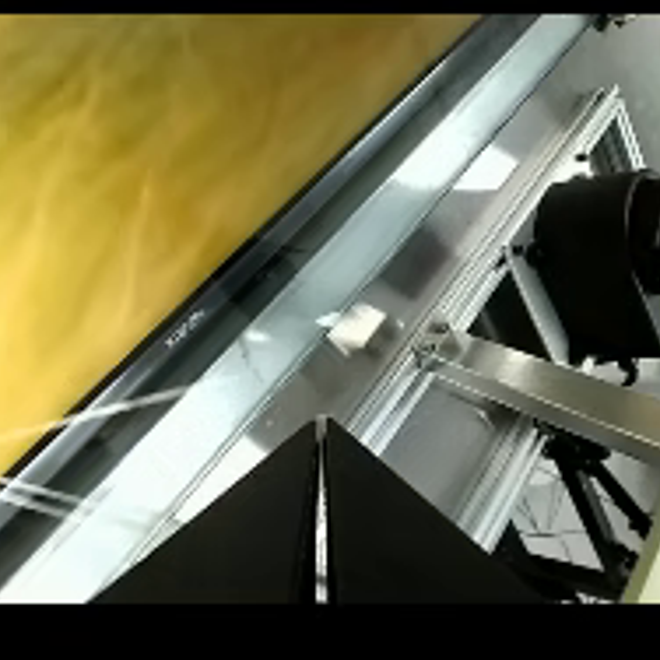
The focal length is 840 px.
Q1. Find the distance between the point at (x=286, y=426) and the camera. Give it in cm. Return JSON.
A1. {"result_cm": 47}

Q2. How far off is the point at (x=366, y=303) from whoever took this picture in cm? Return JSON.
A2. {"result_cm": 52}

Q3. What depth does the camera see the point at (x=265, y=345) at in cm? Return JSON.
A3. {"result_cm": 45}

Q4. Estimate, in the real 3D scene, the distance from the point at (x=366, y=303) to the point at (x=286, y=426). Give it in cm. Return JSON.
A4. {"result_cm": 10}

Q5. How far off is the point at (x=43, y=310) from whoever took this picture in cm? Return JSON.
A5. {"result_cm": 38}

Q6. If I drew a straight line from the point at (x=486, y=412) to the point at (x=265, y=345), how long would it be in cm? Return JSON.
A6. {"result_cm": 22}

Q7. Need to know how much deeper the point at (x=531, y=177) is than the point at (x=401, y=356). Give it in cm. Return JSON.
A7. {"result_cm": 12}

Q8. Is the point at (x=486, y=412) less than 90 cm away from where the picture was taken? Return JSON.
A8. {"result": true}

